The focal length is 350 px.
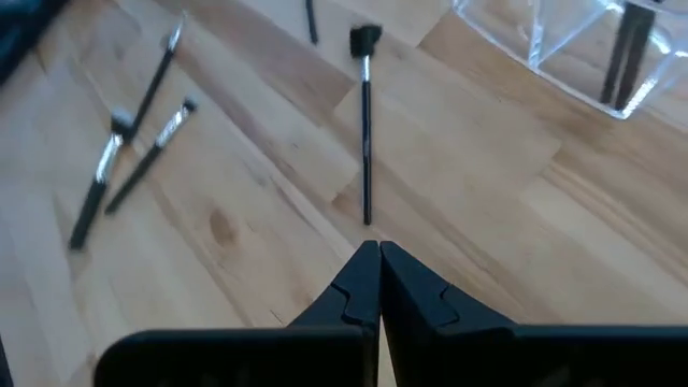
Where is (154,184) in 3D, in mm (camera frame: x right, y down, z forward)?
(-177, -9, 314)

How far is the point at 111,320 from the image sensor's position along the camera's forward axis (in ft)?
0.96

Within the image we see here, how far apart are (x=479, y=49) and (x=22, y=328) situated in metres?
0.48

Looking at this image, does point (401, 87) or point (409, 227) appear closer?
point (409, 227)

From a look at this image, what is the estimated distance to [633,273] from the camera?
17.0cm

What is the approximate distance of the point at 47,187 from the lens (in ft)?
1.24

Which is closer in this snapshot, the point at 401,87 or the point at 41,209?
the point at 401,87

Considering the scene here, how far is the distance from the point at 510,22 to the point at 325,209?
174 millimetres

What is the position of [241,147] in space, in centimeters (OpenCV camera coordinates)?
(-8.9, -3.8, 28.6)

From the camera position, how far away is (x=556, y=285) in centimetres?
18.1

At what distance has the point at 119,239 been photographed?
314 mm

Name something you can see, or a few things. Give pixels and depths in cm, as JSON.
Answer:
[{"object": "loose brush", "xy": [366, 128], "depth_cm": 24.5}]

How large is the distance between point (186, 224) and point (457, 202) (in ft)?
0.71

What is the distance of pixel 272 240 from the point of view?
0.25 meters

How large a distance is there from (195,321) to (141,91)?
0.24 m

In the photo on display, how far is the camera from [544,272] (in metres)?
0.18

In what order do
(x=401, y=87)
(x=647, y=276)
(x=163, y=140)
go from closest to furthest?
(x=647, y=276), (x=401, y=87), (x=163, y=140)

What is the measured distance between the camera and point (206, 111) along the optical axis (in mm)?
312
